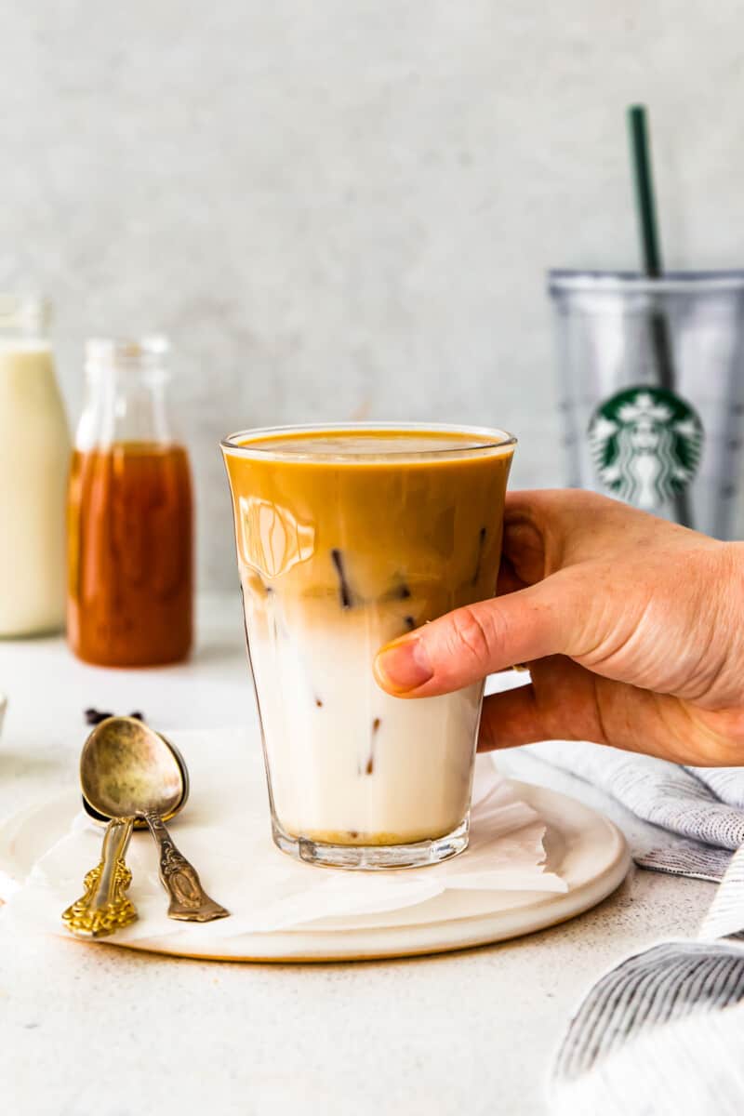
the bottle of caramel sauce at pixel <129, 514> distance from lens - 80.4 centimeters.
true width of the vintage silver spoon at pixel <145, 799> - 2.8 centimeters.
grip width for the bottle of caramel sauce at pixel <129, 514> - 5.0 centimeters.
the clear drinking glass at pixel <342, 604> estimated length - 11.8 centimeters.
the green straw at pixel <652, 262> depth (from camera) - 87.2 centimeters.
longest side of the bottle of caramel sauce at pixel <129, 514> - 12.8 centimeters.
